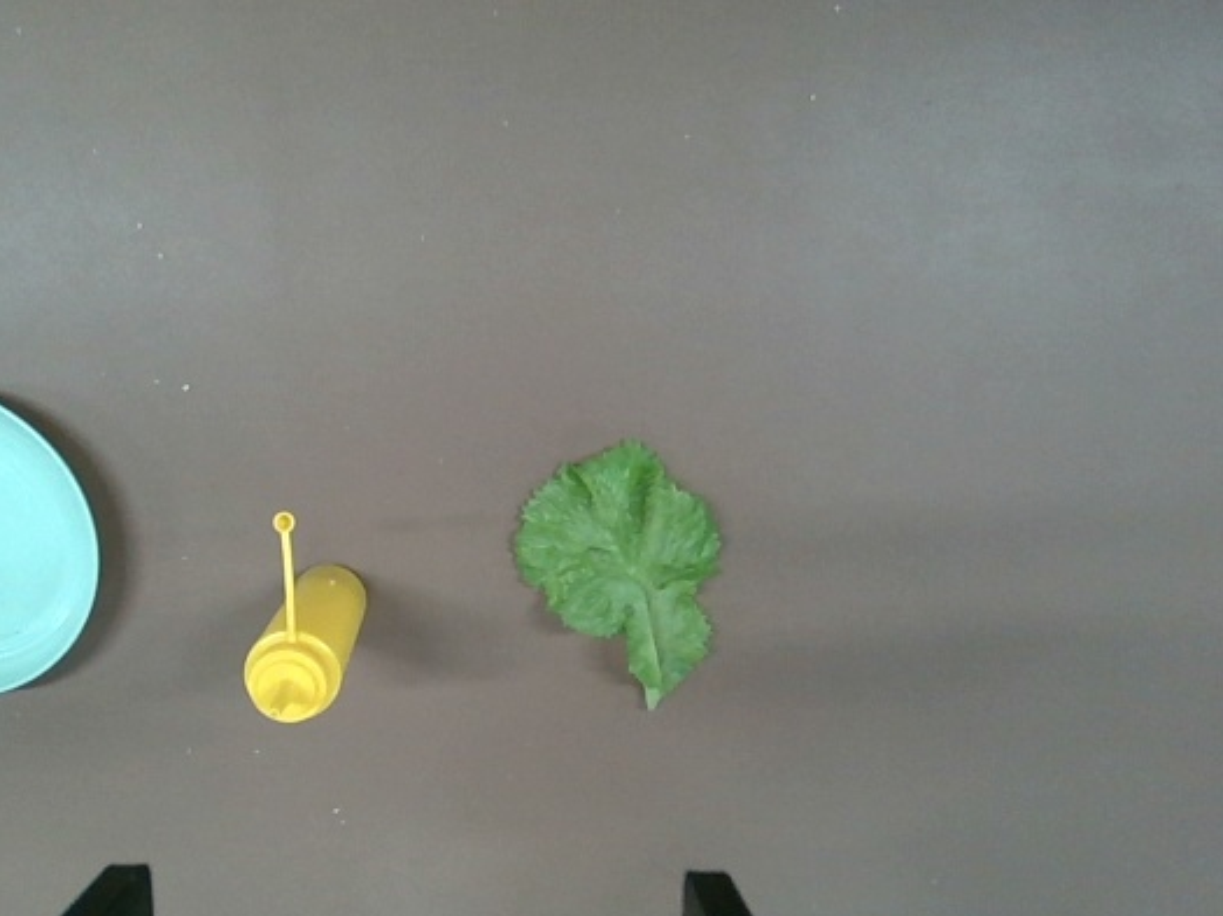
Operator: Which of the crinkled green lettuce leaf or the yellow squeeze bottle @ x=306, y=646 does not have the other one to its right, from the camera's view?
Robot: the crinkled green lettuce leaf
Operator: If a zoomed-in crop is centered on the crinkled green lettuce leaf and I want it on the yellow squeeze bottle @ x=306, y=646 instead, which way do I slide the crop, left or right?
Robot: left
